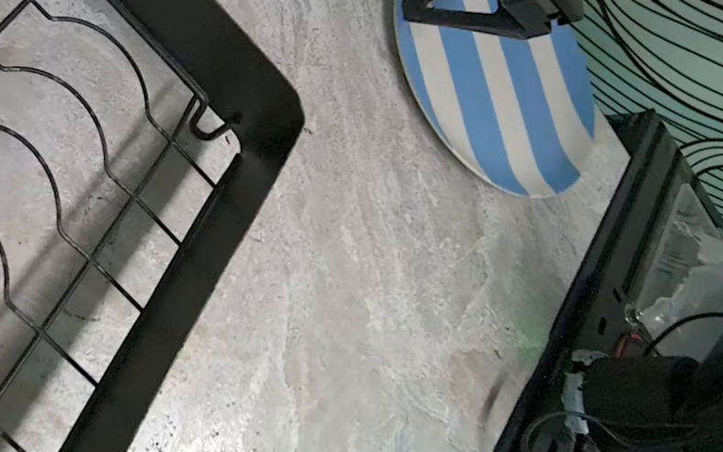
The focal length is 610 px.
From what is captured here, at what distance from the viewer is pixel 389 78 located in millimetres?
439

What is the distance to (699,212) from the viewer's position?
68.7 centimetres

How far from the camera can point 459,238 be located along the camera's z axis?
45.4 cm

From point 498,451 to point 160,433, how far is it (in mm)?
234

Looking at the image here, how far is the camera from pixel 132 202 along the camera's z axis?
0.27 m

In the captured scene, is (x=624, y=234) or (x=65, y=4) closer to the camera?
(x=65, y=4)

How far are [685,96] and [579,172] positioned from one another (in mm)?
168

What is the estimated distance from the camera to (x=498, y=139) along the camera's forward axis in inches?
19.95

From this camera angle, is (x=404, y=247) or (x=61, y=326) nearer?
(x=61, y=326)

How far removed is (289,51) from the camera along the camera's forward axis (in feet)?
1.24

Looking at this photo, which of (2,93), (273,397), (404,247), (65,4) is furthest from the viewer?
(404,247)

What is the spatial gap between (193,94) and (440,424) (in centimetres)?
23.1

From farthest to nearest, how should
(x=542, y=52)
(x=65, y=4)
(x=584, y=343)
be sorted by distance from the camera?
(x=542, y=52) > (x=584, y=343) > (x=65, y=4)

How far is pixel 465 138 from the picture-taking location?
0.47 m

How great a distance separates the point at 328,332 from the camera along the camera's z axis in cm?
35.7

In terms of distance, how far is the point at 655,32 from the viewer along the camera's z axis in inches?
25.59

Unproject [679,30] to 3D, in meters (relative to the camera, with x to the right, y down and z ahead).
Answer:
(0.260, -0.164, 0.643)

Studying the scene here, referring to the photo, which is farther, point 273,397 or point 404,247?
point 404,247

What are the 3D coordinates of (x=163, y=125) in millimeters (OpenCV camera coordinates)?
(-97, -46, 295)

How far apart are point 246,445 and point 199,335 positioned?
5.4 cm

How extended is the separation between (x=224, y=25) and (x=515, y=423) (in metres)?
0.31

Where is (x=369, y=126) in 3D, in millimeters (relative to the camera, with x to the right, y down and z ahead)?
(3, -60, 414)

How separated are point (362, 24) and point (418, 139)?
0.08m
